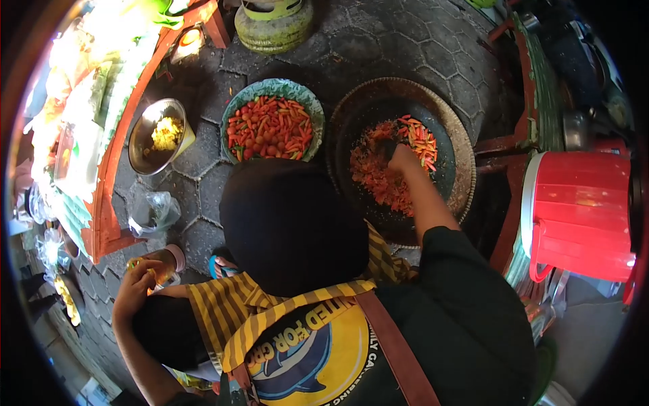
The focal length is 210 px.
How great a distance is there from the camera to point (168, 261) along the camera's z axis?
0.485m

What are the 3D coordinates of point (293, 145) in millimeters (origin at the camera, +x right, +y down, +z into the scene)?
(-97, -170, 567)

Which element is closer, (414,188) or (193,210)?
(414,188)

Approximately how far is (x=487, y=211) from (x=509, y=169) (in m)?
0.306

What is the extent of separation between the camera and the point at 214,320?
29.1 cm

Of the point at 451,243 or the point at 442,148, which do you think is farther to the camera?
the point at 442,148

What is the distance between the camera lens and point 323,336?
19.8 cm

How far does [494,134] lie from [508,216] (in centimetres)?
54.5

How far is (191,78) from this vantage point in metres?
0.539

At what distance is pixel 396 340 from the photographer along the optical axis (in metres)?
0.159

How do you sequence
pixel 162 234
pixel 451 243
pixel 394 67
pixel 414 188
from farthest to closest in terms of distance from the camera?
pixel 394 67 > pixel 162 234 > pixel 414 188 > pixel 451 243

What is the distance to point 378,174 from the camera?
0.594 meters

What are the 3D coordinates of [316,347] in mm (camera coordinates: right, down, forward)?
(-13, 157, 191)

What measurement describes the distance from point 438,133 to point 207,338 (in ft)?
2.606

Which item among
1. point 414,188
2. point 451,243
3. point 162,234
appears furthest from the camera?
point 162,234

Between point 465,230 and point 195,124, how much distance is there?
118.8cm

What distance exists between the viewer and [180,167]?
574mm

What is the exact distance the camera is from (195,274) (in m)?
0.611

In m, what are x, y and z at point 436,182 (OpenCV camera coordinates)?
(0.361, -0.076, 0.621)

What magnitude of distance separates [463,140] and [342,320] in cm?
78.1

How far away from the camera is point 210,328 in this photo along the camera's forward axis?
0.274 metres

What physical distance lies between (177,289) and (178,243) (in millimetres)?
372
